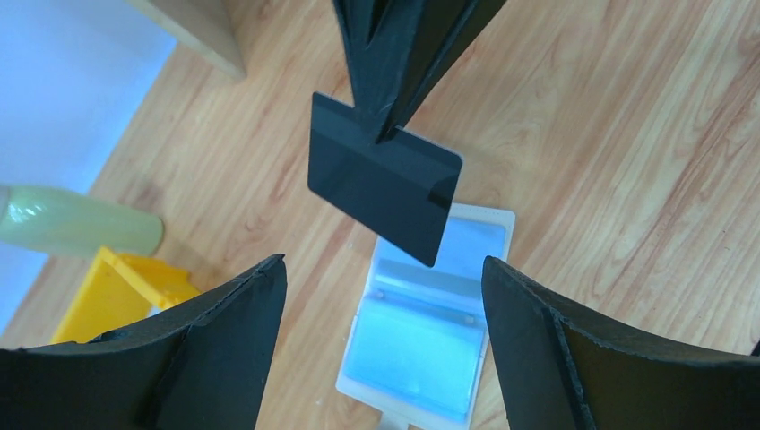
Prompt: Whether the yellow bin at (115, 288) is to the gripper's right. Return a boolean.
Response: False

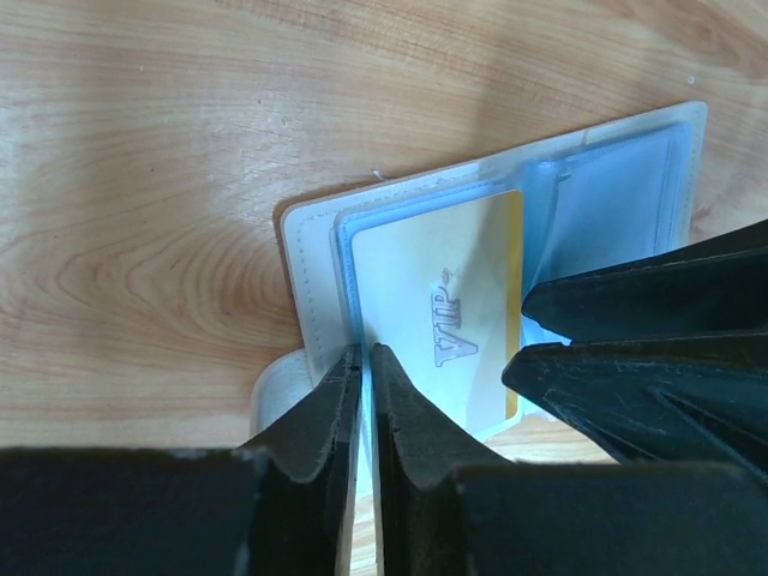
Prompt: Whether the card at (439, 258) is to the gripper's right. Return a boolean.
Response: True

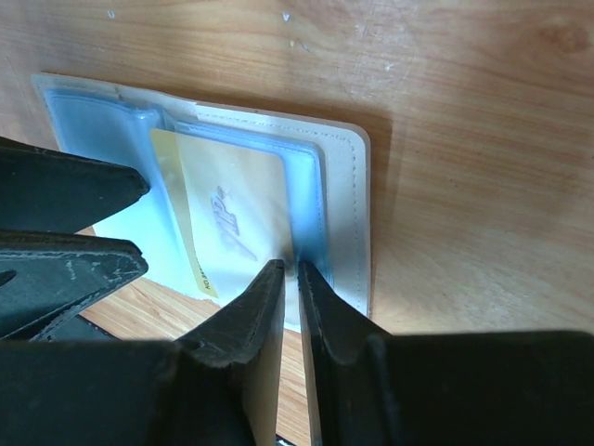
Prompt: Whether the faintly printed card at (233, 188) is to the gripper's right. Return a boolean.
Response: False

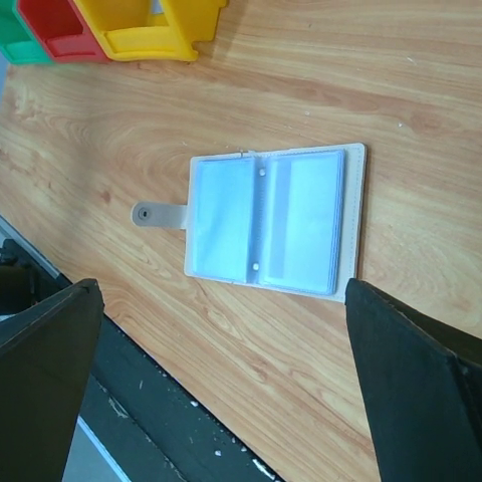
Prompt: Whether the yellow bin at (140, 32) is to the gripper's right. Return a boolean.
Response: False

